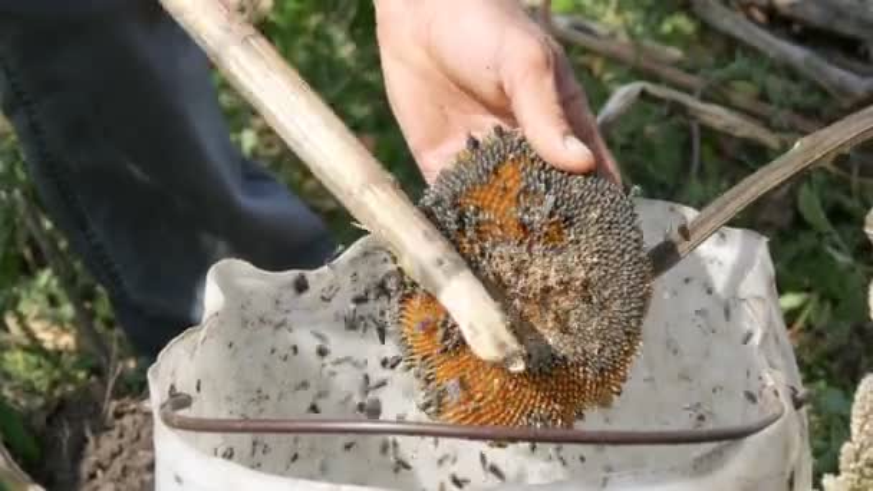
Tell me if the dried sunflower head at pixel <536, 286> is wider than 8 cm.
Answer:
Yes.
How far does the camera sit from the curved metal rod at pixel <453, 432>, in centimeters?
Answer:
About 102.7 cm.
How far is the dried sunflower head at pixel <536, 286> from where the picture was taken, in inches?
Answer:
About 43.4 in.
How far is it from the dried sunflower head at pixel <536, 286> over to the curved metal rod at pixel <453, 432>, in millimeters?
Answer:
About 108 mm.
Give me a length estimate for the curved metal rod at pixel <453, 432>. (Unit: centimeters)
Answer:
About 29.8 cm.
